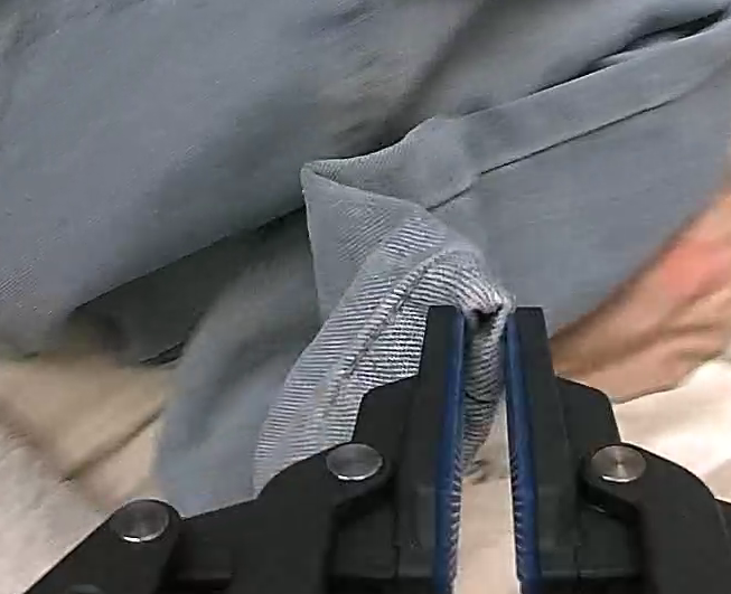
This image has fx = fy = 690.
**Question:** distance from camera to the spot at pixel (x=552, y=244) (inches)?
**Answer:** 11.3 in

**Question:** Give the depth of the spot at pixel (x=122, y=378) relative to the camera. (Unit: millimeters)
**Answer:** 292 mm

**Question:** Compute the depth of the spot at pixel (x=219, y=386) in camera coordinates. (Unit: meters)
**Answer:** 0.264 m

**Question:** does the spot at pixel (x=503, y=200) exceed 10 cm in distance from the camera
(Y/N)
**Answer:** Y

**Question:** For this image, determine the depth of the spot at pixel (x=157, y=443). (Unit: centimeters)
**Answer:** 26.5 cm

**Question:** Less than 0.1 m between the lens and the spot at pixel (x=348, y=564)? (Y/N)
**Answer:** Y

